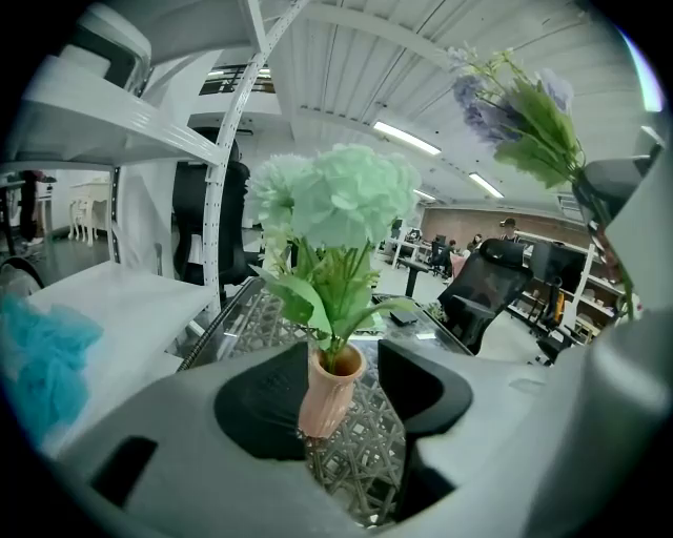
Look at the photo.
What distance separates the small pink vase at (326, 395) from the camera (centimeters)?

About 12 centimetres

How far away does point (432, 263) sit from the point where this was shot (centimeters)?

About 389 centimetres

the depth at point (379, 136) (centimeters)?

About 251 centimetres

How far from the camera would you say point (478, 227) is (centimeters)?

About 341 centimetres

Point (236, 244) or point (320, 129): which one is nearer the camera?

Point (236, 244)

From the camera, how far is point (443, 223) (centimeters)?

About 411 centimetres

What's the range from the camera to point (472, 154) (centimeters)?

About 213 centimetres

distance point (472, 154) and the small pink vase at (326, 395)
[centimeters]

About 397 centimetres

